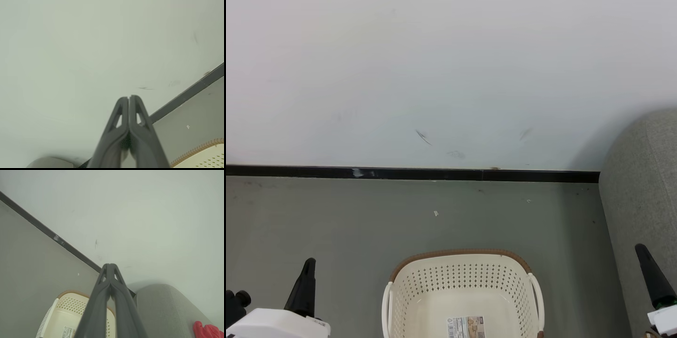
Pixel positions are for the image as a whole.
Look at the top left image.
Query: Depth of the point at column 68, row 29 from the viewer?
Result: 565mm
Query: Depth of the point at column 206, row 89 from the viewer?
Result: 643mm
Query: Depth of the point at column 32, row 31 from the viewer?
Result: 578mm
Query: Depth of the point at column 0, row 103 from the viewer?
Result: 824mm
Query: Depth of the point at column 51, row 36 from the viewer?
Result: 585mm
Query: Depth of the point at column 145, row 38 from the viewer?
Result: 571mm
